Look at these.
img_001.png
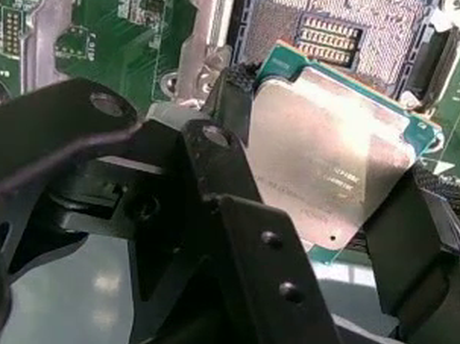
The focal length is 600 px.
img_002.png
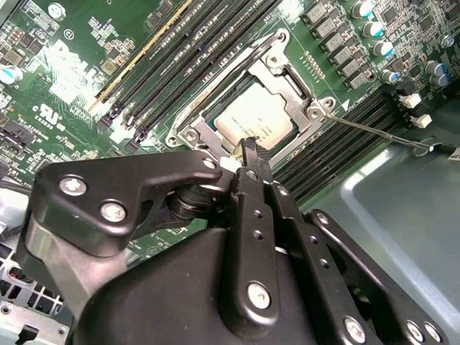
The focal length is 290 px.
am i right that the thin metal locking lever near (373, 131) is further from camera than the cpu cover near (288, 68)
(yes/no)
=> Yes
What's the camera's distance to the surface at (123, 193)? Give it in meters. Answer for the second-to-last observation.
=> The camera is 0.112 m from the surface at (123, 193).
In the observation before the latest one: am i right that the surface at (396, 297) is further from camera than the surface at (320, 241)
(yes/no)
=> No
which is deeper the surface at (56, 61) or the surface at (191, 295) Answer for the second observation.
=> The surface at (56, 61) is deeper.
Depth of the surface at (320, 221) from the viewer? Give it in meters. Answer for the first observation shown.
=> 0.154 m or so.
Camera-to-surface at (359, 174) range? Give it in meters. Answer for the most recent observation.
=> 0.225 m, roughly.
